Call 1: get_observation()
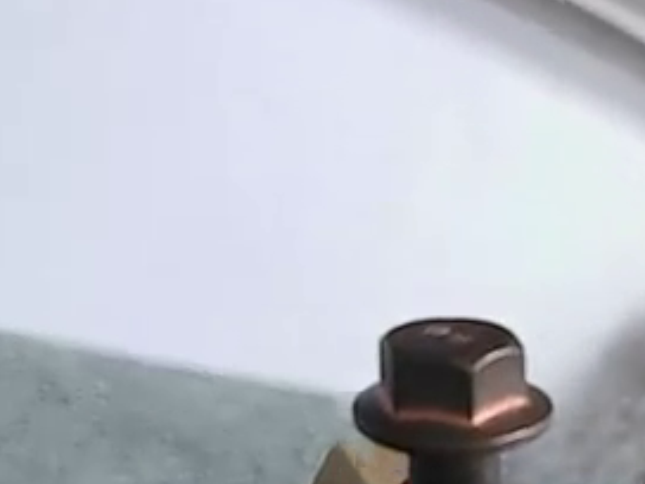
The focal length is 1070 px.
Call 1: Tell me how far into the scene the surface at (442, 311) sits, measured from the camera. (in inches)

about 22.1 inches

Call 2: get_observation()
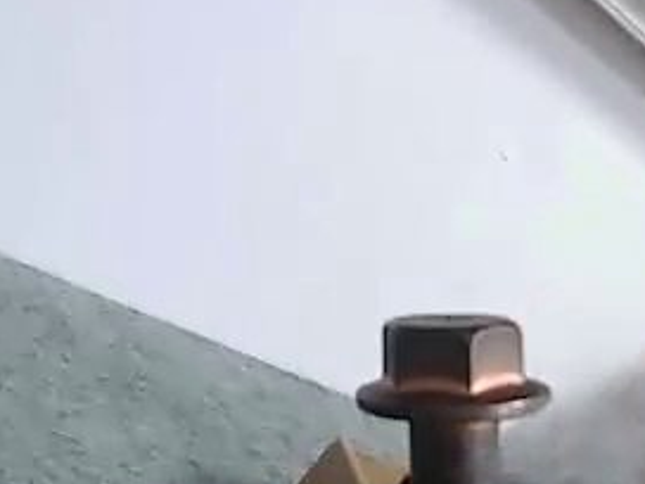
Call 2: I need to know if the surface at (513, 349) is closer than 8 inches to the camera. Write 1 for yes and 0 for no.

1

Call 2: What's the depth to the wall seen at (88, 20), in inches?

about 17.2 inches

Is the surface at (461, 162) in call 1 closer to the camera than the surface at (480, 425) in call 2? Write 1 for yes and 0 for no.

0

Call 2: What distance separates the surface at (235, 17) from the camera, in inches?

about 17.8 inches

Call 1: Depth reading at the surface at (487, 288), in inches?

about 22.3 inches

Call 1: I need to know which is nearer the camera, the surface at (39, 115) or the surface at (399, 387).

the surface at (399, 387)

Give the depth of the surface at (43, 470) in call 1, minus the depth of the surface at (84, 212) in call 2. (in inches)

-3.3 inches

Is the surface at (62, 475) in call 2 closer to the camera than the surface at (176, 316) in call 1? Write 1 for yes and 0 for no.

1

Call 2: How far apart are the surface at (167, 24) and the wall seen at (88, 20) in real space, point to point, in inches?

about 1.1 inches

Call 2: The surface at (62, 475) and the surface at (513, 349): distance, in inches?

about 11.1 inches

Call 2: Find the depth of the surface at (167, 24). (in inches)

about 17.6 inches

